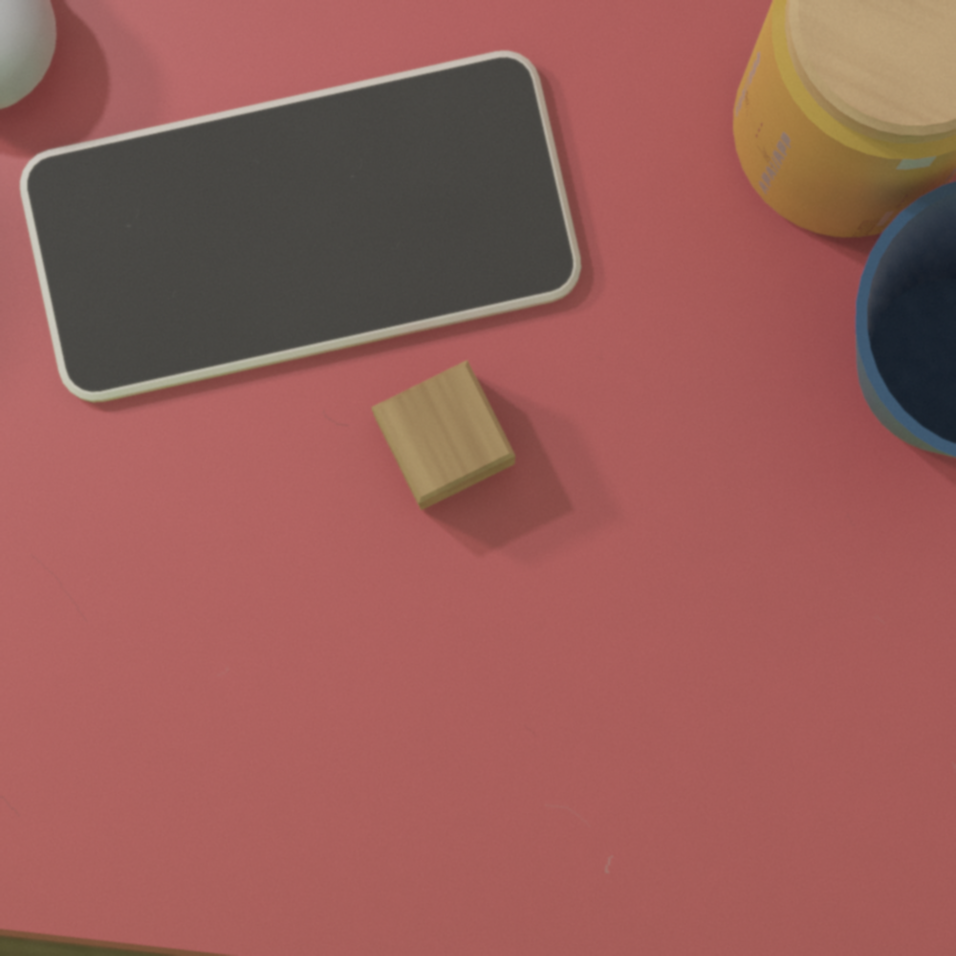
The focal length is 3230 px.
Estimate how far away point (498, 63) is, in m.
0.918
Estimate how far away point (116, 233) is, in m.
0.914
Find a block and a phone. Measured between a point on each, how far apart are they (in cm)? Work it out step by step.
Block: pixel (444, 435), depth ≈ 88.8 cm
Phone: pixel (299, 226), depth ≈ 91.4 cm
Difference across the image ≈ 7.2 cm
Depth difference = 91.4 − 88.8 = 2.6 cm
Distance = √(difference across the image² + depth difference²) = √(7.2² + 2.6²) = 7.7 cm
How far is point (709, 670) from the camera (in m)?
0.912
